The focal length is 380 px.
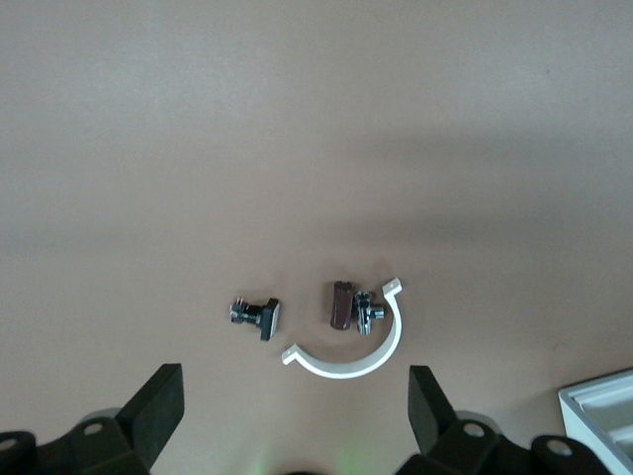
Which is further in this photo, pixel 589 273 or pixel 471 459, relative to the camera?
pixel 589 273

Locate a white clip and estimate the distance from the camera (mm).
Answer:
[364,367], 553 mm

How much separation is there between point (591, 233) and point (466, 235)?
0.171 metres

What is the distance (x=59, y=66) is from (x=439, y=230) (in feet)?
1.611

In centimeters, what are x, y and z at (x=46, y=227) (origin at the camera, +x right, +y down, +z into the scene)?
(-35.2, -1.9, 49.0)

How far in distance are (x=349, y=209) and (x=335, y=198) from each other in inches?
0.90

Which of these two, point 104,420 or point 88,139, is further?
point 88,139

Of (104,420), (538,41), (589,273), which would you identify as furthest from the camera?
(589,273)

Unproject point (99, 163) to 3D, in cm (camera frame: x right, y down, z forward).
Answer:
(-26.9, -9.5, 46.4)

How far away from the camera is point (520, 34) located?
426 mm

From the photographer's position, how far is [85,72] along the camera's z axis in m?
0.430

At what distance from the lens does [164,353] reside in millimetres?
558

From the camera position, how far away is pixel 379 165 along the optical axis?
1.551 feet

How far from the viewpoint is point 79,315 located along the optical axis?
534 millimetres

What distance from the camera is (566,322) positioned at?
55.6 centimetres

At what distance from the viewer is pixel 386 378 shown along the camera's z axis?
58.2 cm

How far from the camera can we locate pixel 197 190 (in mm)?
479

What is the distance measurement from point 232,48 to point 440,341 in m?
0.475
